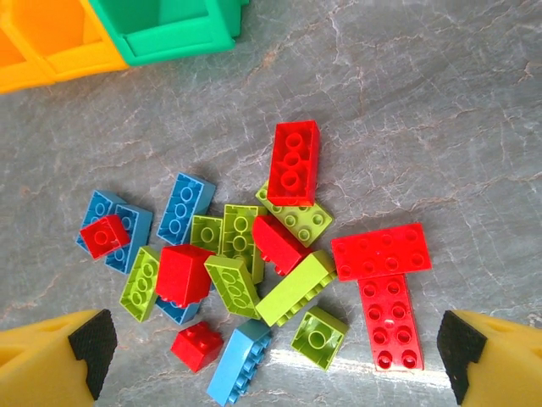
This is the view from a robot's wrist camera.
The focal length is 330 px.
> Before grasping the blue brick at (251, 338), what lateral and vertical alignment move is needed, in centimeters? A rough figure will do.
2 left and 14 down
> how far r the fingers from the red lego at (294, 160)
Use centimeters. A rough figure will do.
18
> Figure out the distance from the fingertips to the lime brick at (315, 273). Use centimeters. A rough figure will do.
15
> The blue brick at (251, 338) — how far ahead of the fingertips along the approach axis, in centimeters? A rough figure will do.
12
